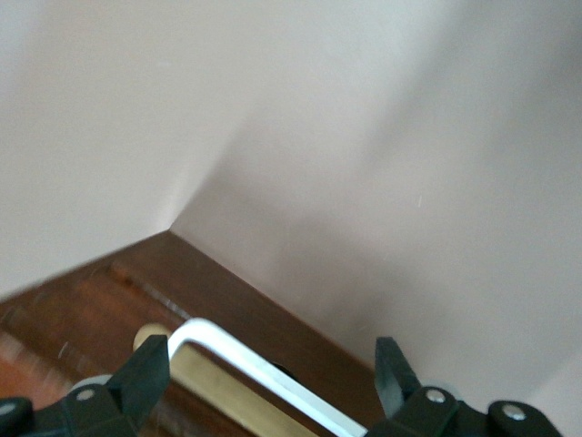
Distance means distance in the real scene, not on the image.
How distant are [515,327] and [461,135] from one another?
19.2cm

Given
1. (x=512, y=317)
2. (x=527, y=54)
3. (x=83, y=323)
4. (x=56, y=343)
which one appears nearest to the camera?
(x=56, y=343)

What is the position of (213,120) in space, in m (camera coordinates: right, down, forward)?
(-0.080, -0.101, 0.351)

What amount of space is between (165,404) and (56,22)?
38.6 cm

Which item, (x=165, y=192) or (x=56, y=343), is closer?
(x=56, y=343)

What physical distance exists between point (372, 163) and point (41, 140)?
1.187 ft

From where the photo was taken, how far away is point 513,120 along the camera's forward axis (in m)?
0.30

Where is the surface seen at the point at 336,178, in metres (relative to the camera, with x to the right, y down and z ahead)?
(0.041, -0.042, 0.341)

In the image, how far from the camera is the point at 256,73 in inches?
13.16

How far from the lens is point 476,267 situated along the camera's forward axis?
1.092 feet

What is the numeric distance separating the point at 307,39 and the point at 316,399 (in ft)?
0.97

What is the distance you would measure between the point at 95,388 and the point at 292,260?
0.872 ft

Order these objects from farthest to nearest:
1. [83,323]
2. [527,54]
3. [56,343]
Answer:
[527,54]
[83,323]
[56,343]

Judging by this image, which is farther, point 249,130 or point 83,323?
point 249,130

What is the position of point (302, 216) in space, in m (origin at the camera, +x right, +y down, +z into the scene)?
(0.009, -0.006, 0.355)

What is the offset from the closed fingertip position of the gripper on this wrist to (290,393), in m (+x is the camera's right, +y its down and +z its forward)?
(0.008, 0.044, 0.053)

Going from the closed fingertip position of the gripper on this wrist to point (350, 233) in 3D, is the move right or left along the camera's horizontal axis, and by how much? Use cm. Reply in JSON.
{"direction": "right", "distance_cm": 6.6}

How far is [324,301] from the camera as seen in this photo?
369mm

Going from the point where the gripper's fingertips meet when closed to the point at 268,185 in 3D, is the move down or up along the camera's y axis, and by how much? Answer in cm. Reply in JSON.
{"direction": "up", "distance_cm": 9.9}

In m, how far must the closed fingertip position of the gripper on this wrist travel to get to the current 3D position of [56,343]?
0.12

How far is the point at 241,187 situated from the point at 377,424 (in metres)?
0.30

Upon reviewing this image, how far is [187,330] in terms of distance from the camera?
0.727 feet

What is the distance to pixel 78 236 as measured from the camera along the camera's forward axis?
40.6 cm

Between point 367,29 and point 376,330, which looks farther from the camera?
point 376,330

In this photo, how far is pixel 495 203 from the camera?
1.046 feet

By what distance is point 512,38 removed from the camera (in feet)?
0.95

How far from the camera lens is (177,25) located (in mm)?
337
